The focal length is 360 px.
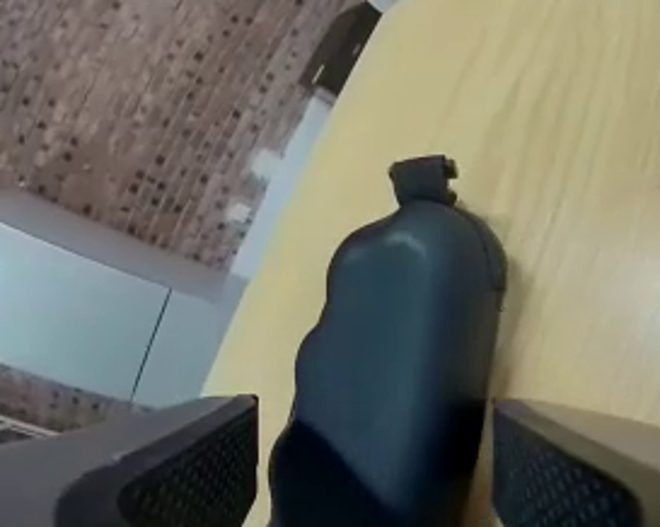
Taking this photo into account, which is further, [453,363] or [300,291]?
[300,291]

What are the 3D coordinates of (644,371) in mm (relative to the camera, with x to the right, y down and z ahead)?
(88, 34, 82)

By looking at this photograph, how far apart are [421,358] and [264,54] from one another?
191.3 centimetres

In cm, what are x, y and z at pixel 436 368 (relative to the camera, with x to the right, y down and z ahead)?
(3.1, 3.2, 10.5)

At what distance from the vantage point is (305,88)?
5.485 ft

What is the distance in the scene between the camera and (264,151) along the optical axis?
1828 mm

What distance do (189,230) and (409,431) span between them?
189.0 centimetres

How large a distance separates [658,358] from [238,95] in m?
1.90

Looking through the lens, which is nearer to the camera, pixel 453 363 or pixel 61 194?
pixel 453 363

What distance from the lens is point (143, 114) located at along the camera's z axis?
5.115 feet

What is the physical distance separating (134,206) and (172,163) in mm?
283

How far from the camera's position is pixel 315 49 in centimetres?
172.5

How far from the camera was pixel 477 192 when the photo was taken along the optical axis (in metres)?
0.16

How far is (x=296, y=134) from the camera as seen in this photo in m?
1.85

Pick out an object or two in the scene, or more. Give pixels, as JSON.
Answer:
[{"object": "case", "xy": [395, 390]}]

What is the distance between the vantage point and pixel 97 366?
1.28 metres

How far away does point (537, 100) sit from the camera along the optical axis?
0.479 ft

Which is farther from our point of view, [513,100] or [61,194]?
[61,194]
